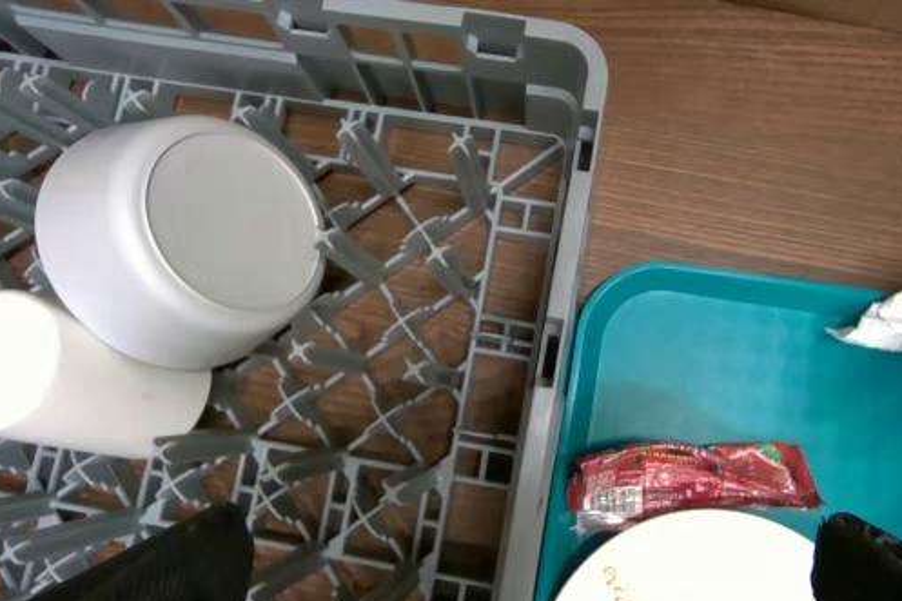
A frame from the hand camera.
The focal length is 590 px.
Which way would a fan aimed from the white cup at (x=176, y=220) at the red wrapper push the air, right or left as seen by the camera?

Right

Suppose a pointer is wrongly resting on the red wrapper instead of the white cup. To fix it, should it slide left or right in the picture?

Left

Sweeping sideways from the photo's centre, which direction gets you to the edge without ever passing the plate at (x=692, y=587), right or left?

Left

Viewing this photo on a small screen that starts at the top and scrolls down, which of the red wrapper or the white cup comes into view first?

The white cup

